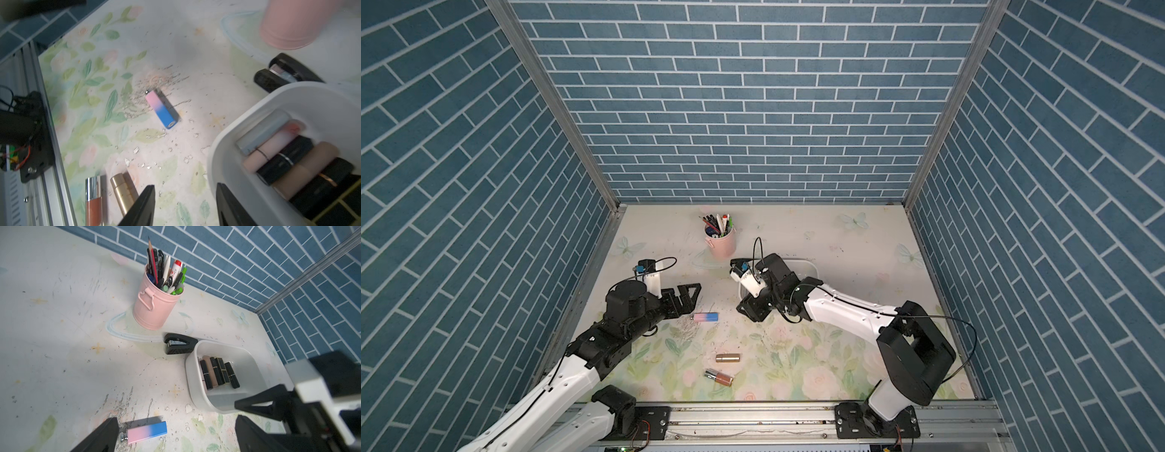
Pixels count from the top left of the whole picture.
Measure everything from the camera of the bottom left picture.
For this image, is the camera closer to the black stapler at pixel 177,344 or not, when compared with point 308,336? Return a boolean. true
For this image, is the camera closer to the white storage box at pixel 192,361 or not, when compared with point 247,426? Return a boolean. false
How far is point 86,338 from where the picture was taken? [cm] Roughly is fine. ~25cm
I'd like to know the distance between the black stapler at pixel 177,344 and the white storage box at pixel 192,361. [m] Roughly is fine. ~0.06m
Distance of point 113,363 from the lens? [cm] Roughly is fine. ~26cm
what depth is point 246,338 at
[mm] ~587mm
